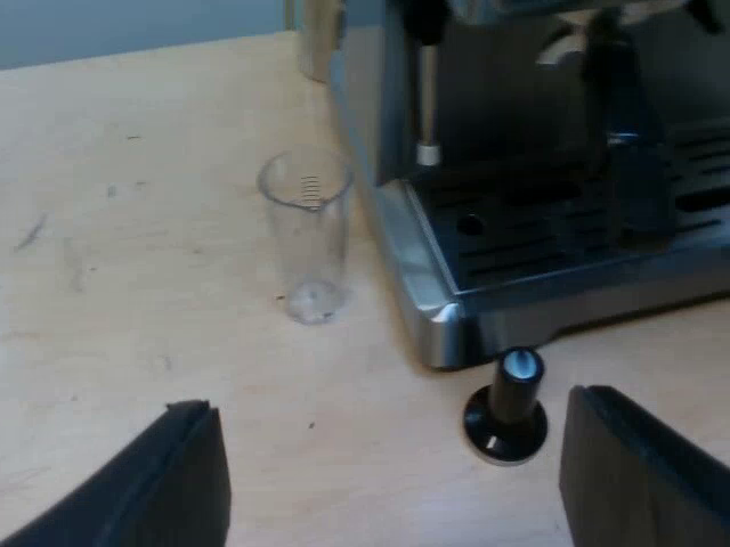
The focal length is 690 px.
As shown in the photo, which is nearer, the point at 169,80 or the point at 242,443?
the point at 242,443

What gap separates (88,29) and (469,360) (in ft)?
2.30

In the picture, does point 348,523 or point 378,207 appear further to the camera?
point 378,207

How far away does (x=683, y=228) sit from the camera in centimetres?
44.9

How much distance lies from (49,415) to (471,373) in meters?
0.26

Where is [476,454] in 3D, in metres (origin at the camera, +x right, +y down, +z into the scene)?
(0.059, 0.095, 0.405)

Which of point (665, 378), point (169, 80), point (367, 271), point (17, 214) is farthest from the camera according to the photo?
point (169, 80)

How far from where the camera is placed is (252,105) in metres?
0.63

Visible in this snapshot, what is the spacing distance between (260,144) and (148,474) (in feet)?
1.74

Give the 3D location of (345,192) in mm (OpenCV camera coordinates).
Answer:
(-16, -55, 383)

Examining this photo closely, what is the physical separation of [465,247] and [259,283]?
5.95 inches

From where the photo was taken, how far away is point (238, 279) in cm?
49.3

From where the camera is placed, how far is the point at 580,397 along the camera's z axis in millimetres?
110

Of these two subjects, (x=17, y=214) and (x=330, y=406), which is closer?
(x=330, y=406)

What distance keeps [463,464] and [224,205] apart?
10.92 inches

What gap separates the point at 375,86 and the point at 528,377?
206 millimetres

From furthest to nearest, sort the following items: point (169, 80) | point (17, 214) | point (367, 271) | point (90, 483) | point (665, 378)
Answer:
point (169, 80) → point (17, 214) → point (367, 271) → point (665, 378) → point (90, 483)

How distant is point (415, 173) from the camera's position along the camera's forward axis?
0.48m

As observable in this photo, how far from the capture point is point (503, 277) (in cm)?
42.1

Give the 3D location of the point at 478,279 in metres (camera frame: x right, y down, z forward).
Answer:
(0.063, -0.007, 0.419)

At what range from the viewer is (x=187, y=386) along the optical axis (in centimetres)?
43.5

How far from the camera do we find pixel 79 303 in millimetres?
478

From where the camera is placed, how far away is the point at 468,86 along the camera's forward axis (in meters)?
0.43
